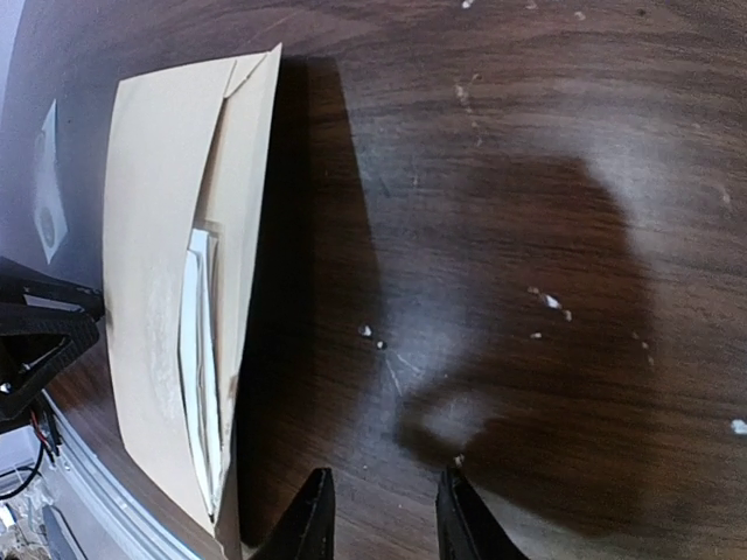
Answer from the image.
Operator: A hand sweeping in sideways from the right side of the frame would come level with which one first, the letter near (200, 350) or the small pale sticker card near (47, 187)?
Robot: the letter
Operator: Dragging a cursor across the photo from the left edge to the right edge, which would it pass first, the small pale sticker card near (47, 187) or the letter near (200, 350)?
Robot: the small pale sticker card
Operator: If the letter near (200, 350) were picked up and set down right beside the small pale sticker card near (47, 187), would it have moved mostly toward the camera or away from the camera?
Robot: away from the camera
Operator: If a level laser beam moves downward across the image from its top, which of the letter near (200, 350) or the envelope near (152, 232) does it cross first?
Robot: the envelope
Operator: Would the envelope near (152, 232) need a longer hook than the small pale sticker card near (47, 187) to pull it in to the camera?
Robot: no
